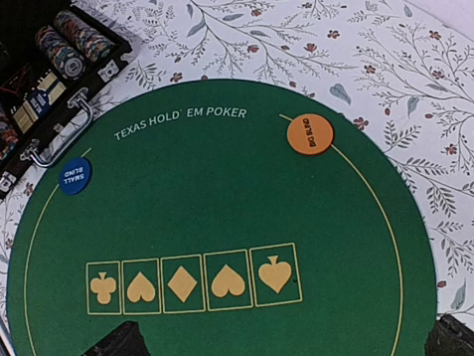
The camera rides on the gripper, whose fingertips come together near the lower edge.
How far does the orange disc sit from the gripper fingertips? approximately 0.279 meters
